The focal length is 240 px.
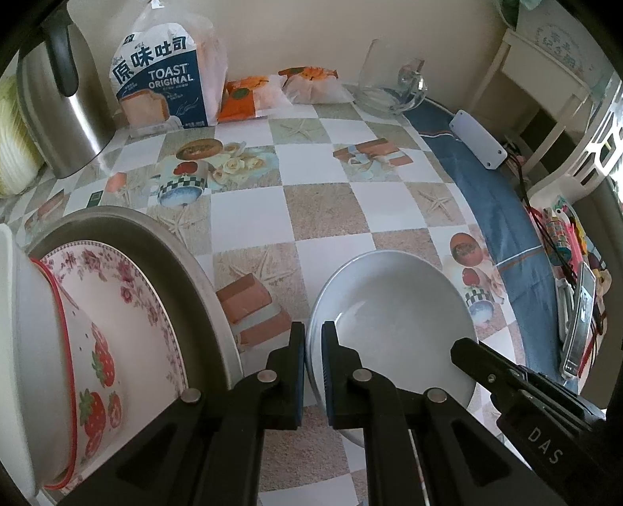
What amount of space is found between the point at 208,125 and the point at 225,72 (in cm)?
7.4

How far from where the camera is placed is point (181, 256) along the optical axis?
0.374ft

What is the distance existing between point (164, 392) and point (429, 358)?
0.169m

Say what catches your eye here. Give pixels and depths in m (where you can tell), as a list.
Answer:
- metal tray [152,236]: 0.117 m
- steel kettle [61,113]
- floral plate [124,295]: 0.116 m
- patterned tablecloth [323,208]: 0.215 m
- strawberry-printed bowl [93,375]
- white bowl [398,311]: 0.151 m

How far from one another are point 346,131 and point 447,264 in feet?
0.655

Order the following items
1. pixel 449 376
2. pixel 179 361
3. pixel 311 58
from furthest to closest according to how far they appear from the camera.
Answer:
1. pixel 311 58
2. pixel 449 376
3. pixel 179 361

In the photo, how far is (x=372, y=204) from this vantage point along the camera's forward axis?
226 millimetres

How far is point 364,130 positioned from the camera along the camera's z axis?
0.957ft

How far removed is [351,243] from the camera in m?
0.203

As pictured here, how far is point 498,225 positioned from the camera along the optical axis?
256mm

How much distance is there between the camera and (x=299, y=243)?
195mm

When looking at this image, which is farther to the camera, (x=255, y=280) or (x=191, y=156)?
(x=191, y=156)

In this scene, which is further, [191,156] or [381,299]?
[191,156]

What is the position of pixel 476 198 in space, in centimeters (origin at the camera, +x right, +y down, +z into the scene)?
(22.3, -7.7, 27.0)

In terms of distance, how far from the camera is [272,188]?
218 mm

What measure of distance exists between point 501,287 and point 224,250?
0.286m

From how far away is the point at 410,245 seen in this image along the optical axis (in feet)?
0.695

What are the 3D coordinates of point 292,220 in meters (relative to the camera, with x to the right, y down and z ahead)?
(-0.016, -0.028, 0.204)
